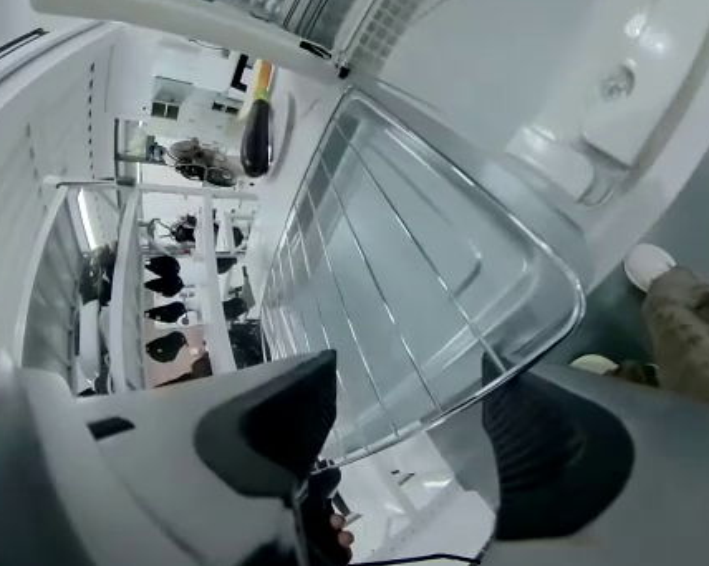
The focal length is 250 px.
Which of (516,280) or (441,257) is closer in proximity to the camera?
(516,280)

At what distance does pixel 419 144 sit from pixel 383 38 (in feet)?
0.381

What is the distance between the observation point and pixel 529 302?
0.100m

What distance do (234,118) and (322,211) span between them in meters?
4.289

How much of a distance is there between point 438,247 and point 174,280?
6.553 ft

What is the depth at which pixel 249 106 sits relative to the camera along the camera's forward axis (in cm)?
41.6

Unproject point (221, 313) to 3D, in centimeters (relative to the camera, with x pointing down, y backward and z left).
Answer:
(14.9, -112.2, 60.2)

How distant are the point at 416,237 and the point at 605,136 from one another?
12.1cm

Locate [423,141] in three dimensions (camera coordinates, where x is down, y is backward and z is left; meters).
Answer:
(-0.089, -0.137, -0.041)

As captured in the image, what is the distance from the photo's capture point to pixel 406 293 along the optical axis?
16.6cm

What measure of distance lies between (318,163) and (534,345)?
0.771ft

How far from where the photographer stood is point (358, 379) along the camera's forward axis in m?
0.221

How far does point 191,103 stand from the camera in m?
2.879

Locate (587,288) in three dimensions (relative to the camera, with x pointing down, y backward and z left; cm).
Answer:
(0.7, -7.9, -9.7)

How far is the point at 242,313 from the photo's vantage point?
1827 mm

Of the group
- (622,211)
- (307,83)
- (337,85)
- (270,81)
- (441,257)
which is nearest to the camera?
(622,211)

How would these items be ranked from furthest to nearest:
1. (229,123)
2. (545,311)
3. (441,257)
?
(229,123)
(441,257)
(545,311)

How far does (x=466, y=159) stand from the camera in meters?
0.116

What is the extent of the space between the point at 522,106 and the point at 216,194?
1767mm

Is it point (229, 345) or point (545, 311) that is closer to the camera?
point (545, 311)

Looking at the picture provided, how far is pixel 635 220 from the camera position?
5.8 centimetres

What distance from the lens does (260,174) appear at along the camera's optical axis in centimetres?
36.3

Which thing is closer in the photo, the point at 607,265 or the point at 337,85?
the point at 607,265
